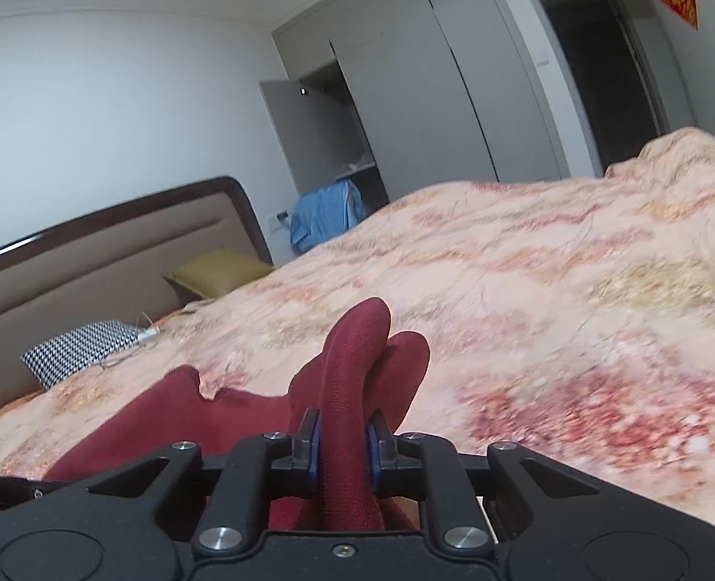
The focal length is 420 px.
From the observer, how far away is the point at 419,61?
2.60 metres

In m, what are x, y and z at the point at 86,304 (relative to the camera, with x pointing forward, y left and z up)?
(1.447, 1.099, -0.042)

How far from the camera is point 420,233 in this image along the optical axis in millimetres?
1237

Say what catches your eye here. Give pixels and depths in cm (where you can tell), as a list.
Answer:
- garment (183,413)
- yellow pillow (222,270): 180.7 cm
- brown headboard (76,273): 145.1 cm
- checked pillow (82,346): 110.5 cm

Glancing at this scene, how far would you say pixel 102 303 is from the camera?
1.50 m

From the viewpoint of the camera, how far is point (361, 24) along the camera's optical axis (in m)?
2.68

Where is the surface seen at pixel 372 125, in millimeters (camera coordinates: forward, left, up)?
(2960, -118, 1232)

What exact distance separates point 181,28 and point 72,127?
119.5 centimetres

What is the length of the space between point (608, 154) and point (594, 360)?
4131 millimetres

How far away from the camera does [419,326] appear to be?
50.6cm

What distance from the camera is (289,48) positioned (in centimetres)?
303.4

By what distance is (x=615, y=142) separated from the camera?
11.076 ft

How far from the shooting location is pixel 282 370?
19.73 inches

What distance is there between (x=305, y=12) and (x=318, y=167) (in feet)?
4.46

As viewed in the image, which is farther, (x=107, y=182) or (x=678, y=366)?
(x=107, y=182)

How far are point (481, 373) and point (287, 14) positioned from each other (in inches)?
141.21

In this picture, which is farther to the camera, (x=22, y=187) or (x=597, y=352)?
(x=22, y=187)

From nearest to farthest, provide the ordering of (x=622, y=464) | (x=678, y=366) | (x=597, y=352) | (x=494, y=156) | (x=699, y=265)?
(x=622, y=464) → (x=678, y=366) → (x=597, y=352) → (x=699, y=265) → (x=494, y=156)
